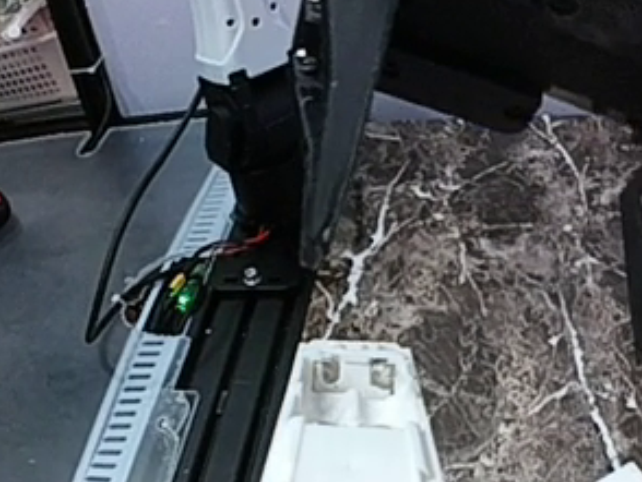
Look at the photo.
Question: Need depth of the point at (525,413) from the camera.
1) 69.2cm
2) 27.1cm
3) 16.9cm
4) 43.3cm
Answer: 4)

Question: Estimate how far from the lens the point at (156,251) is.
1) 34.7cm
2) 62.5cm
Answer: 2)

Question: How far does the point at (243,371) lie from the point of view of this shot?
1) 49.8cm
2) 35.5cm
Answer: 1)

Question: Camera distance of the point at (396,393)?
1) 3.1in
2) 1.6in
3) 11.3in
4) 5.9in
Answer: 4)

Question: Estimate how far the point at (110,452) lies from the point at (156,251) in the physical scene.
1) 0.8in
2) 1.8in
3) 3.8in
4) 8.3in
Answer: 4)

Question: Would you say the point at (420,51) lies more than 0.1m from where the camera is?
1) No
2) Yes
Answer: 2)

